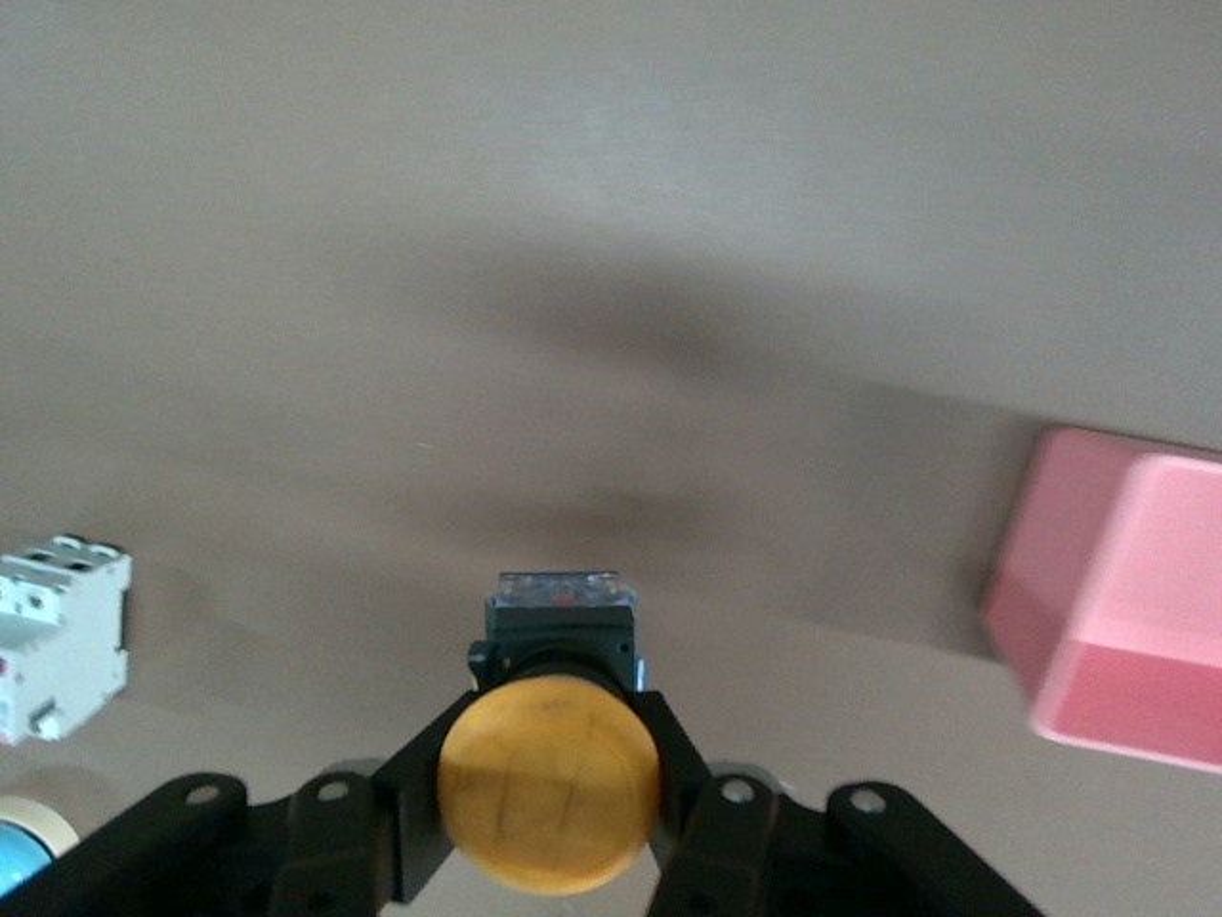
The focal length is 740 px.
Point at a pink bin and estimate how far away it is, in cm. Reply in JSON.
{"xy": [1127, 608], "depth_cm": 32.1}
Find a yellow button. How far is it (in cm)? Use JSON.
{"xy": [550, 782], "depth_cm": 12.2}
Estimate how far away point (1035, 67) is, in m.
0.267
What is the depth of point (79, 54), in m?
0.284
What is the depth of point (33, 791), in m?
0.382
